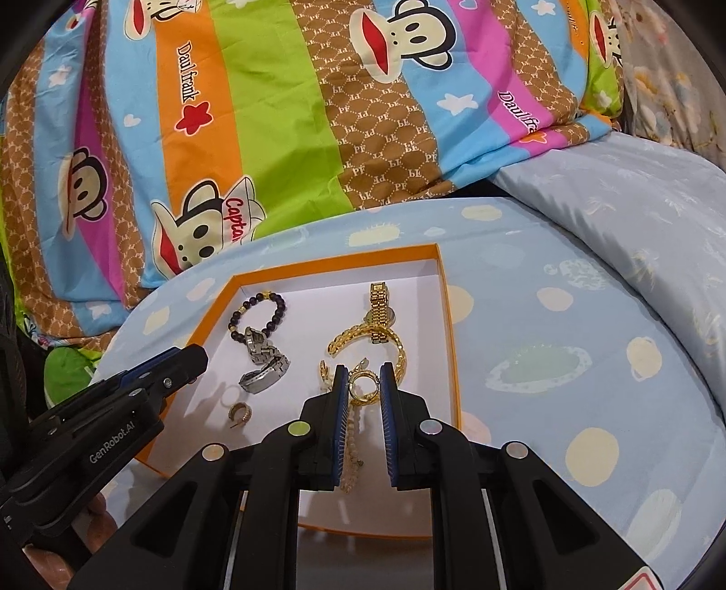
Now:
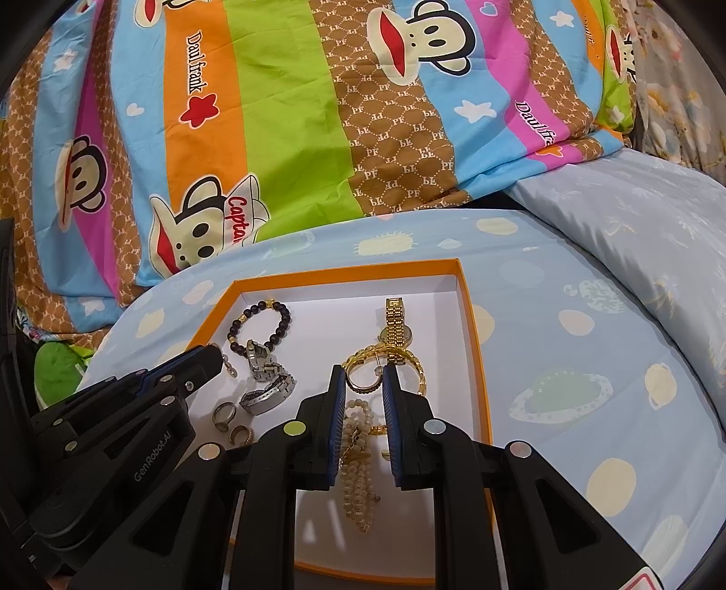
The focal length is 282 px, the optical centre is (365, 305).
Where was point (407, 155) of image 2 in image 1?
[392, 150]
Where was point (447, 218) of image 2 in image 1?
[433, 207]
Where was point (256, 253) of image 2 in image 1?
[254, 249]
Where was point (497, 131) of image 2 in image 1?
[480, 122]
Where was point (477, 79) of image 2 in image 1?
[459, 72]
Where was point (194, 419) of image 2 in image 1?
[197, 403]
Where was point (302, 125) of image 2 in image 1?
[292, 127]
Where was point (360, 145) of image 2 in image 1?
[348, 143]
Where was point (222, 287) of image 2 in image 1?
[223, 282]
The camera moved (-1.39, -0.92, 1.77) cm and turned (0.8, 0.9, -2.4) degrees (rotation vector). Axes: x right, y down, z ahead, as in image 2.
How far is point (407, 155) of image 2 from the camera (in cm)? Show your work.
In image 1: (392, 150)
Lens distortion: too large to triangulate
Depth by eye ~ 34.3 cm
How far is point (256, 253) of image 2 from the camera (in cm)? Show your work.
In image 1: (254, 249)
Lens distortion: too large to triangulate
Depth by eye ~ 34.5 cm
